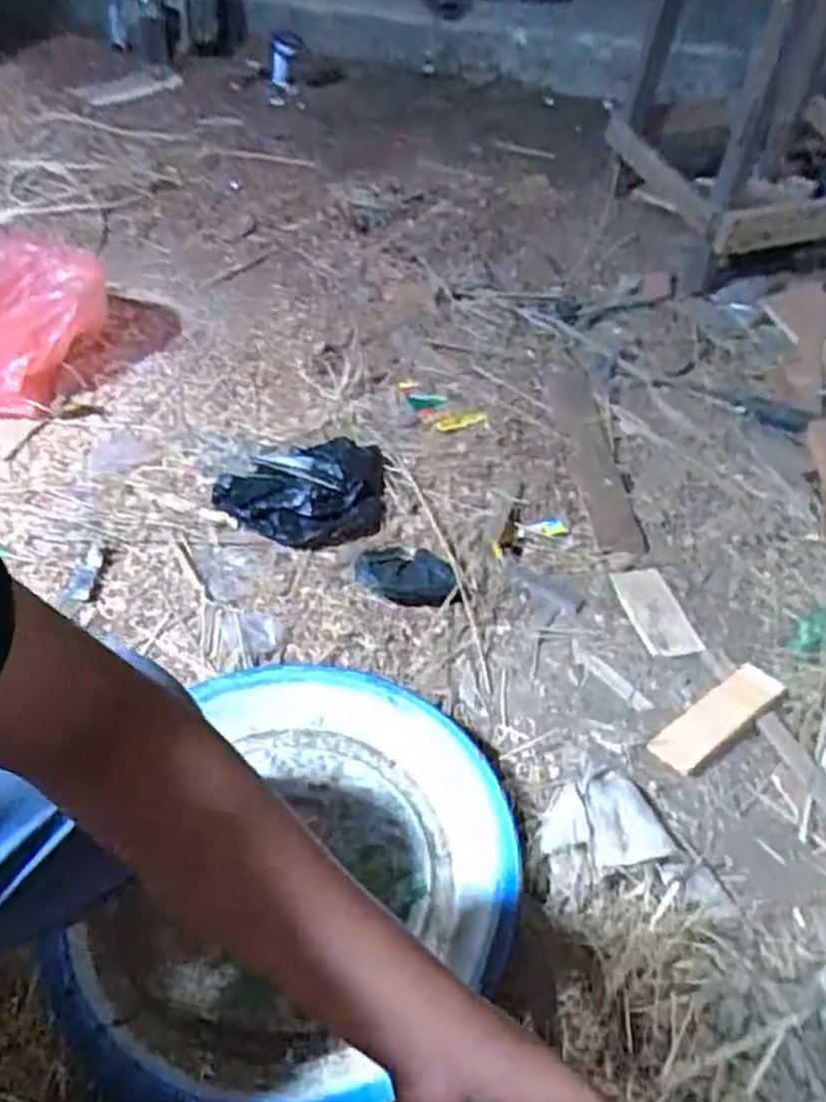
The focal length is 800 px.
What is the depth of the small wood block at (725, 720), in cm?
79.4
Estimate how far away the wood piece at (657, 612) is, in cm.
89.5
